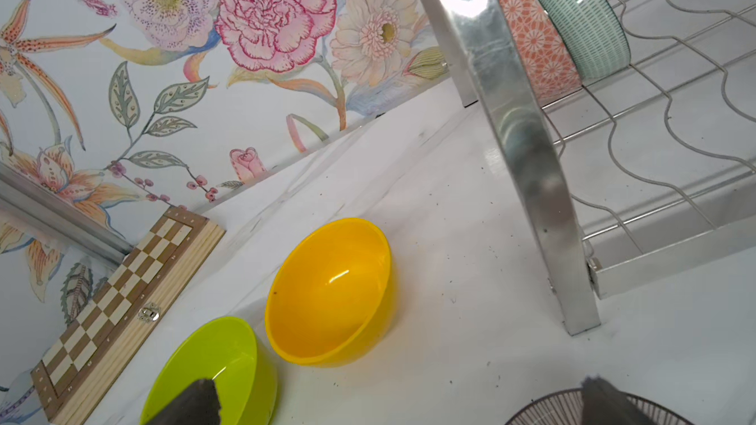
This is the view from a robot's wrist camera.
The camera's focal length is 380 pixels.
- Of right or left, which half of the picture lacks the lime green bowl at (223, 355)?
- right
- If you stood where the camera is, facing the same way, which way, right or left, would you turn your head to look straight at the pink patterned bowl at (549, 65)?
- right
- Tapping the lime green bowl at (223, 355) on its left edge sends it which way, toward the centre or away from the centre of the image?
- toward the centre
